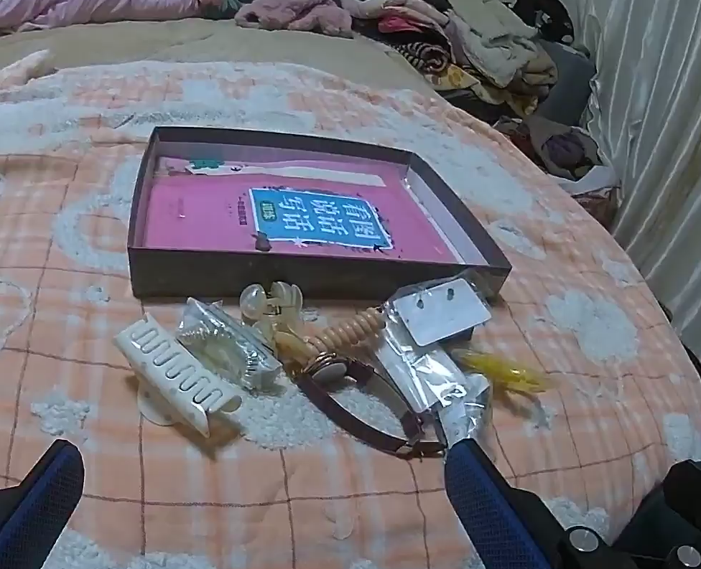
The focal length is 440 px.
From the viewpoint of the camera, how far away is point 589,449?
11.82 inches

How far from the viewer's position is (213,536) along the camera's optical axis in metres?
0.185

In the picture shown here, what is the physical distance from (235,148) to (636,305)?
0.530 m

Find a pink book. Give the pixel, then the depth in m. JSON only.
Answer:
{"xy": [306, 223], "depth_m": 0.391}

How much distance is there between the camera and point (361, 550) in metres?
0.205

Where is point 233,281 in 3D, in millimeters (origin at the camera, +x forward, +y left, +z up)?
(290, 78, 2)

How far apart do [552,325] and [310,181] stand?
0.286m

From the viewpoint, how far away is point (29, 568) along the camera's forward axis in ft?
0.190

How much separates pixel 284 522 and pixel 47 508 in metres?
0.151

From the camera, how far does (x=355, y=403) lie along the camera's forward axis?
271 mm

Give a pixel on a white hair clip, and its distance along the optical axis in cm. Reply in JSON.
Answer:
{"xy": [180, 375], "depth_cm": 21.1}

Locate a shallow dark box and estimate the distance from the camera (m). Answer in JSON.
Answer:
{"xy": [452, 205], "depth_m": 0.454}

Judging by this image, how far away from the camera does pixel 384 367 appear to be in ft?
0.980

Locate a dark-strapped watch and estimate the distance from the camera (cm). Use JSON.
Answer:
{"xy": [360, 395], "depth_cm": 27.5}

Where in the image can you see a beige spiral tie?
(345,331)

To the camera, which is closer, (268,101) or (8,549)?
(8,549)

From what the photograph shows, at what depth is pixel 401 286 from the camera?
33.9cm

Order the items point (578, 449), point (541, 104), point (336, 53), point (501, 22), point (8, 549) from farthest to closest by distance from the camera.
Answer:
point (541, 104), point (501, 22), point (336, 53), point (578, 449), point (8, 549)

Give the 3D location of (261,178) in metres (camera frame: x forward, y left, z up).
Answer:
(0.439, 0.088, 0.110)

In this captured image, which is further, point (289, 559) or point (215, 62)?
point (215, 62)

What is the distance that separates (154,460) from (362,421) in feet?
0.410

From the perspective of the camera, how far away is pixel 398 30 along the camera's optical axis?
1582mm

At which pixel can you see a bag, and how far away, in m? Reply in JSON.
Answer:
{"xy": [439, 313], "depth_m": 0.303}
